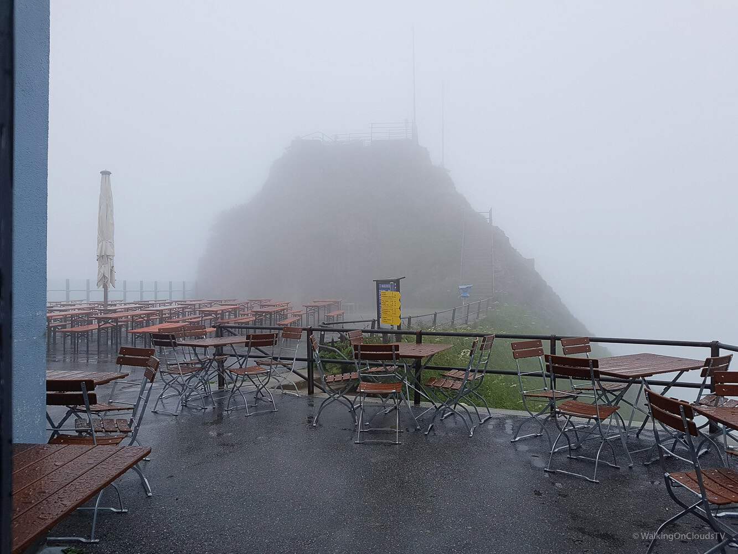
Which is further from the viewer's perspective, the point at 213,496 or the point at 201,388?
the point at 201,388

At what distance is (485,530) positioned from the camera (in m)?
3.10

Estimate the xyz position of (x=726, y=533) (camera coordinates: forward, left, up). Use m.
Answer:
(2.51, -1.91, -1.37)

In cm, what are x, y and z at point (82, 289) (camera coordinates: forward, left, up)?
(2319, 1412, -61)

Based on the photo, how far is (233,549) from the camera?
287 centimetres

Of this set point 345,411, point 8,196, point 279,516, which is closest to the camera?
point 8,196

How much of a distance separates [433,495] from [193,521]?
176 centimetres

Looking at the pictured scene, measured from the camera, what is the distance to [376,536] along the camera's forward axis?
3.03m

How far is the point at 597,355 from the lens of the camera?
34188 mm

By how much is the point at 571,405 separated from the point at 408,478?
169 centimetres

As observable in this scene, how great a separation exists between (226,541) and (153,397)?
4.54 m

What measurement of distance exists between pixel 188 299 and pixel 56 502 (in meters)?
25.2

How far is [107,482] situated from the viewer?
7.05ft

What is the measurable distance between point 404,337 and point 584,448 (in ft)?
23.3

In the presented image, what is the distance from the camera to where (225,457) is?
4457 millimetres

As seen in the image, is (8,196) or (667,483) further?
(667,483)

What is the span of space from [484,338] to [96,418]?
4061 millimetres

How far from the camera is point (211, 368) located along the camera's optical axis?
7840mm

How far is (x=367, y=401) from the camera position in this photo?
21.4 feet

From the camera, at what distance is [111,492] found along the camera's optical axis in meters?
3.73

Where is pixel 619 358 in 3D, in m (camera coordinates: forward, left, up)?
(5.41, -2.88, -0.94)

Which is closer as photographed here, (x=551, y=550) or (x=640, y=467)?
(x=551, y=550)

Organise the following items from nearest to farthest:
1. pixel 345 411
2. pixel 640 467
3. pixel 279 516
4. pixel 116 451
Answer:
pixel 116 451 → pixel 279 516 → pixel 640 467 → pixel 345 411
